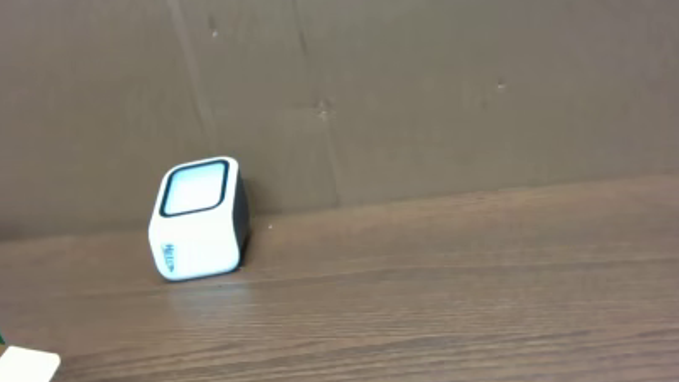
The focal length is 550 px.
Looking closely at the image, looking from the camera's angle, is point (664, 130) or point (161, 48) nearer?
point (664, 130)

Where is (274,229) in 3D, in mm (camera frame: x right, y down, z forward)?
(-76, 45, 638)

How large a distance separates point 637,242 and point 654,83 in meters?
0.18

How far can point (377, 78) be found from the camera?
23.46 inches

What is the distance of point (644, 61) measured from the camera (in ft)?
1.76

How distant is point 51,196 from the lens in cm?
76.3

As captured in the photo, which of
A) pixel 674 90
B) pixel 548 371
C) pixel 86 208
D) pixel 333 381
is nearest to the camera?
pixel 548 371

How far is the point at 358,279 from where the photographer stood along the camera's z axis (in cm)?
49.4

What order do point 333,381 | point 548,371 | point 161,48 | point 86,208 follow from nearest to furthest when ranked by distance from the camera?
point 548,371 < point 333,381 < point 161,48 < point 86,208

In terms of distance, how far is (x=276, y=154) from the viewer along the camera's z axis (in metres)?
0.66

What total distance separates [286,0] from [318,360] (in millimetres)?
374

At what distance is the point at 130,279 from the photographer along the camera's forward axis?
23.20 inches

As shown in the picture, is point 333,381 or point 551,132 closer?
point 333,381

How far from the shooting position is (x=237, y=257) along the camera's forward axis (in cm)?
55.2

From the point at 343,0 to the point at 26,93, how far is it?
1.419 feet

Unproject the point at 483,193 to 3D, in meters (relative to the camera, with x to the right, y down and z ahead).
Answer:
(0.161, 0.004, 0.614)

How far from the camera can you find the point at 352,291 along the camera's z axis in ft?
1.57

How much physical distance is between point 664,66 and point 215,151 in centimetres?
49.0

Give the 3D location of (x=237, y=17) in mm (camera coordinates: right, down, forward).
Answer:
(-111, -186, 602)

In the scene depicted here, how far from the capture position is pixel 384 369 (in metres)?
0.38

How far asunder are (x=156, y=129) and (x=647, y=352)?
1.867 feet

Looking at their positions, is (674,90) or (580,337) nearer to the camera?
(580,337)

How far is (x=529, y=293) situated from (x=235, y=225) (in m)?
0.29
